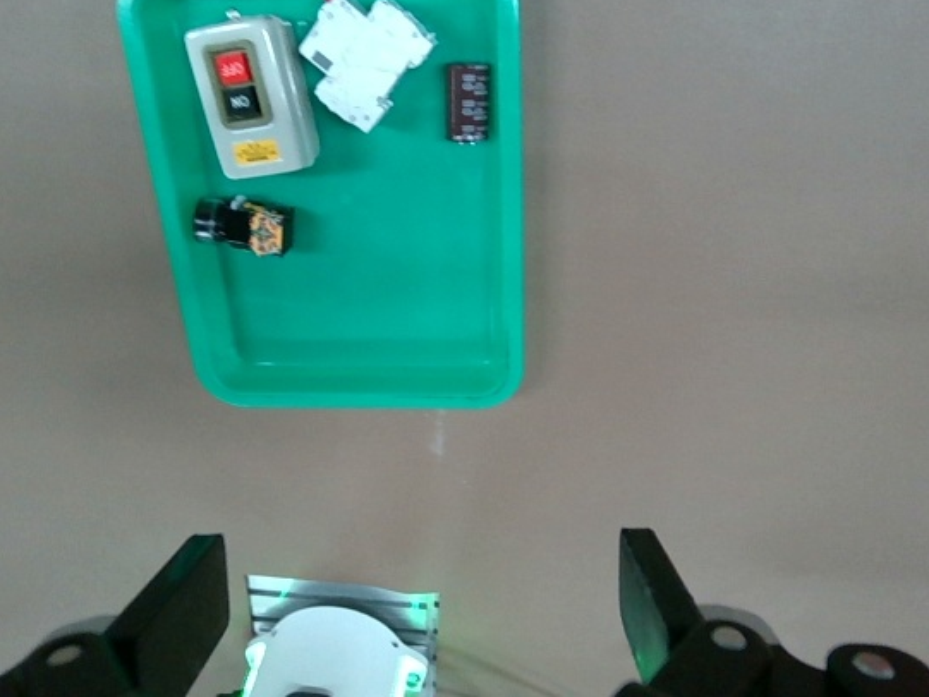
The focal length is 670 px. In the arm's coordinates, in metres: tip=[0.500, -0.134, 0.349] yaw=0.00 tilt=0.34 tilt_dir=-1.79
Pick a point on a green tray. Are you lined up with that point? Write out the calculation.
Green tray: at (481, 217)
Where the gripper would land: (490, 179)
Gap right in the picture ≈ -0.007 m
Gap up in the picture ≈ -0.028 m
Picture right, in the arm's axes = (cos(yaw), sin(yaw)) = (cos(0.00), sin(0.00)) = (1.000, 0.000)
Picture up, in the arm's axes = (-sin(yaw), cos(yaw)) = (0.000, 1.000)
Move = gap right · picture right + gap up · picture up = -0.007 · (1.000, 0.000) + (-0.028) · (0.000, 1.000) = (-0.007, -0.028) m
Goal = tip + move = (0.500, -0.134) + (-0.007, -0.028) = (0.493, -0.162) m
Length of the move = √((-0.007)² + (-0.028)²) = 0.029 m
Lined up (within 0.02 m)? 0.029 ≥ 0.02, so no
